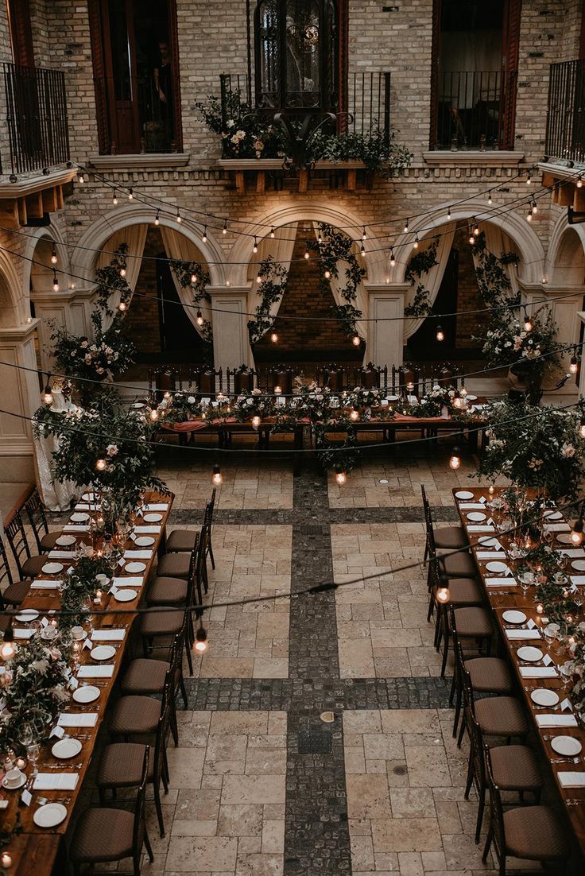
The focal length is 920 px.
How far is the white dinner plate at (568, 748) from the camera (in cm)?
644.1
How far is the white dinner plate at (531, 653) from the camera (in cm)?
740.6
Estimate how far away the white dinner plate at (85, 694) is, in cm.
704.3
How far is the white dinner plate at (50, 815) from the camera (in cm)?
590.2
